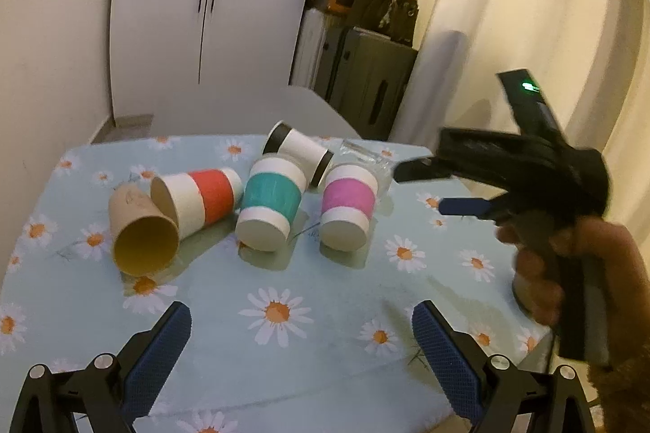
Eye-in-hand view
**Question:** Is the teal-banded cup at (275, 185) less than 9 cm in width?
[1] No
[2] Yes
**Answer:** 2

**Question:** If the teal-banded cup at (275, 185) were picked up and set down at the plain brown paper cup at (143, 235), which way would it have moved across the image: left or right?
[1] right
[2] left
**Answer:** 2

